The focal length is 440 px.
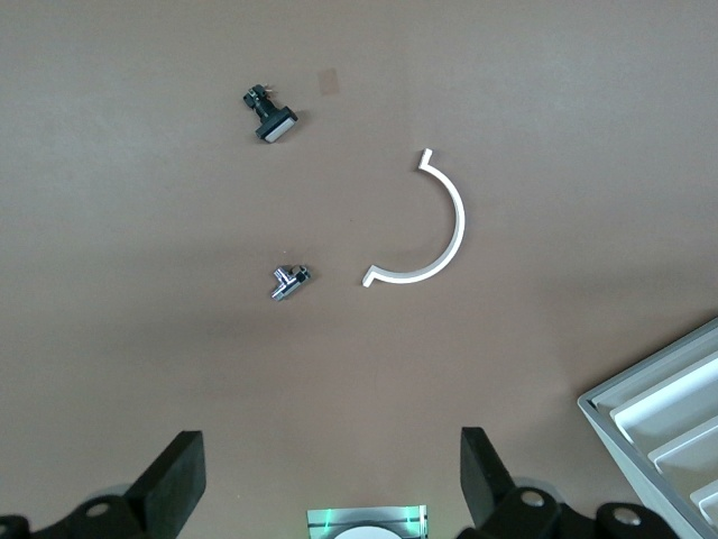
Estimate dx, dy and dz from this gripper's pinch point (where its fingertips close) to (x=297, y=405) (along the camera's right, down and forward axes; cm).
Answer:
(-8.7, 13.5, 48.7)

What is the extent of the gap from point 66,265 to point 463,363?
57.9cm

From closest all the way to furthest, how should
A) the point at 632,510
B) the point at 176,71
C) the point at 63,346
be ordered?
1. the point at 632,510
2. the point at 176,71
3. the point at 63,346

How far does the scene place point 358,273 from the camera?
23.58 inches

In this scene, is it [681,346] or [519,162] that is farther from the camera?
[681,346]

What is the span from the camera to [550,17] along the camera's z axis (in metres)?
0.519

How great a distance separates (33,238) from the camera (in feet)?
1.947

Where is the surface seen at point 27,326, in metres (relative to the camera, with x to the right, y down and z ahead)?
(-0.486, 0.075, 0.625)

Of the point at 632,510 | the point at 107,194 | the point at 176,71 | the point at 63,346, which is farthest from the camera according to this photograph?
the point at 63,346

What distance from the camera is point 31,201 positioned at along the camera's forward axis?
22.86 inches

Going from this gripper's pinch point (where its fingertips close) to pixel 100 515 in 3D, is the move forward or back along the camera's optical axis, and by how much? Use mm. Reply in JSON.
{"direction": "back", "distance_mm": 63}

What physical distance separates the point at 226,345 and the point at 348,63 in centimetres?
41.6

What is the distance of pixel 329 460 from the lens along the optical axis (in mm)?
675

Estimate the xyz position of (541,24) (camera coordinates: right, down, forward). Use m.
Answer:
(0.216, -0.302, 0.521)

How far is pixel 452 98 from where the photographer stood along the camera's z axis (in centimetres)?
54.2

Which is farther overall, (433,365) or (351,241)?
(433,365)

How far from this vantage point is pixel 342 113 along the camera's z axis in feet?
1.799

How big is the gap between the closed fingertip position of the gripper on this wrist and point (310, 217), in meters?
0.443

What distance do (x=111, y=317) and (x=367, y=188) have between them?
40.9cm

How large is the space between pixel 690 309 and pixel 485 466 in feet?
2.122

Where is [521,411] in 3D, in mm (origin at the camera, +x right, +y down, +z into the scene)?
(238, 205, 649)

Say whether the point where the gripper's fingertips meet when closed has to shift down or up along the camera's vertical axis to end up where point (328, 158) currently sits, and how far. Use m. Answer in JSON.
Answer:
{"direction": "up", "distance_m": 0.212}

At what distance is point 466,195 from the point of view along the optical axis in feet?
1.874

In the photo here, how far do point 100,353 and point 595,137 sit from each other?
0.747 meters

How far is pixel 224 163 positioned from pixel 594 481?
0.727 metres

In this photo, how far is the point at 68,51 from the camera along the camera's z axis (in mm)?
534

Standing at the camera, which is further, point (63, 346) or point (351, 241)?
point (63, 346)
